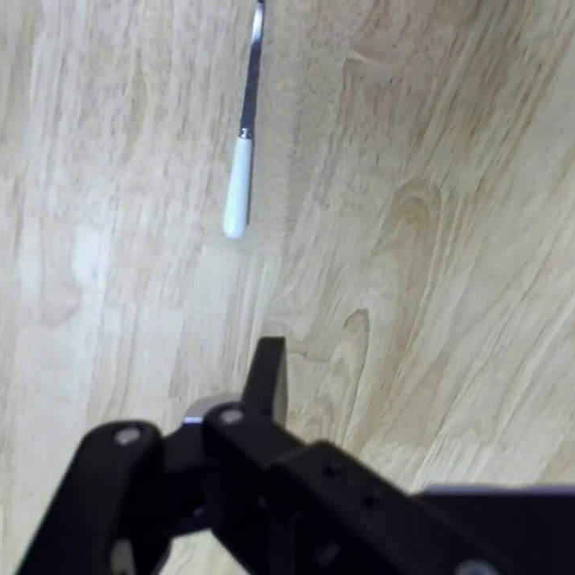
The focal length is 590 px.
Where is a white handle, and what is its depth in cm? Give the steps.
Position in the image: (236, 204)
Edges: (233, 238), (244, 138)
Size in pixels = sqrt((244 - 233)**2 + (238 - 138)**2) = 101 px
Real size ~ 6.0 cm
Distance = focal length * real size / size in pixels = 590 * 6.0 / 101 = 35.0 cm
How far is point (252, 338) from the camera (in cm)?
39.8
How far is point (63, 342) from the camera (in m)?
0.391
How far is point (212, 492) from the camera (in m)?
0.115
